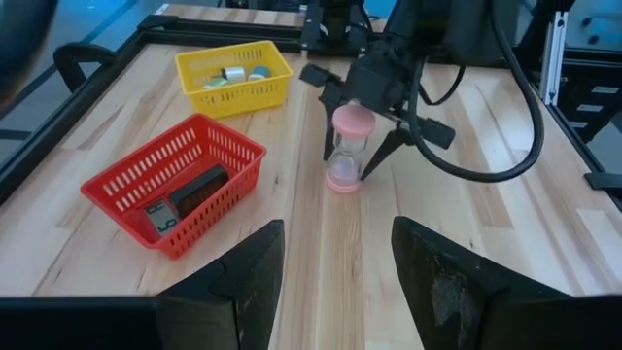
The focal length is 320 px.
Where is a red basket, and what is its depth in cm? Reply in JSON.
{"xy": [199, 145], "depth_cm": 39.8}
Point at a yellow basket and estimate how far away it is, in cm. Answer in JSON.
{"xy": [247, 96], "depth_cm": 44.9}
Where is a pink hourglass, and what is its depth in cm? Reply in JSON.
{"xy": [353, 117], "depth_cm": 33.3}
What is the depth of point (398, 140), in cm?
33.9
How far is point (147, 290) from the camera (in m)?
0.295
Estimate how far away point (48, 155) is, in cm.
40.2
